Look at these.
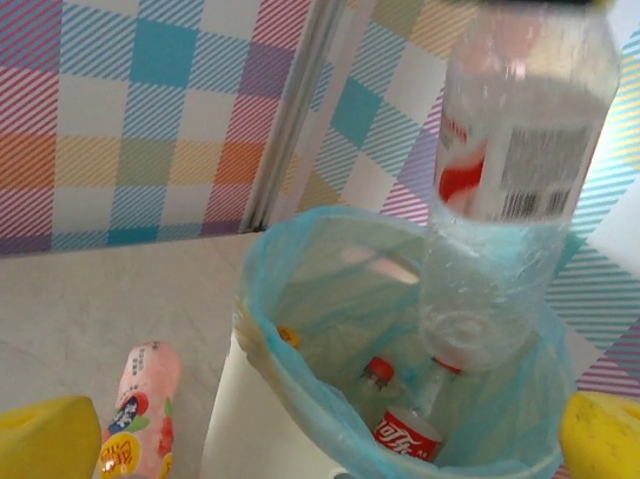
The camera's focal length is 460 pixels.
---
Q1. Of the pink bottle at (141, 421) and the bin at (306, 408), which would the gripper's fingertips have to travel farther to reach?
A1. the pink bottle

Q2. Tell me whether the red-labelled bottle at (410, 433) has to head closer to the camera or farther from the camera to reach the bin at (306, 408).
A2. closer

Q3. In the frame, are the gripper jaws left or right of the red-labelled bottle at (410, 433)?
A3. left

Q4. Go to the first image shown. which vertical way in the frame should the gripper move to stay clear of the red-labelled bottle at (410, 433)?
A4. up

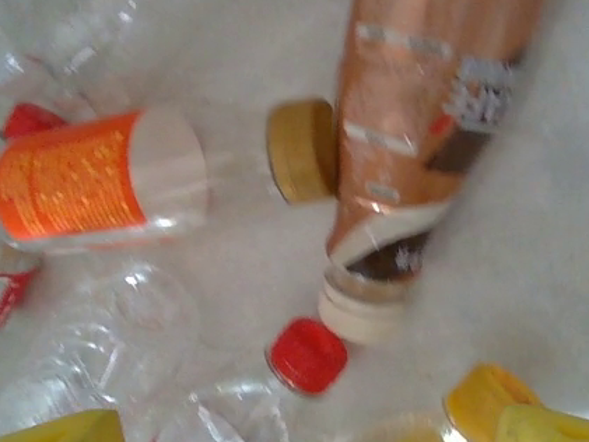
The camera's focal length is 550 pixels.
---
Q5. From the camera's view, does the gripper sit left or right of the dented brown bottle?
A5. left

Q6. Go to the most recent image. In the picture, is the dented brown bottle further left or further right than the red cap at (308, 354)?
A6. right

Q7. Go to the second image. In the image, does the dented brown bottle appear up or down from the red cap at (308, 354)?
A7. up

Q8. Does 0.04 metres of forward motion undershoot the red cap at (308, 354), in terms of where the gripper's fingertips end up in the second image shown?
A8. yes

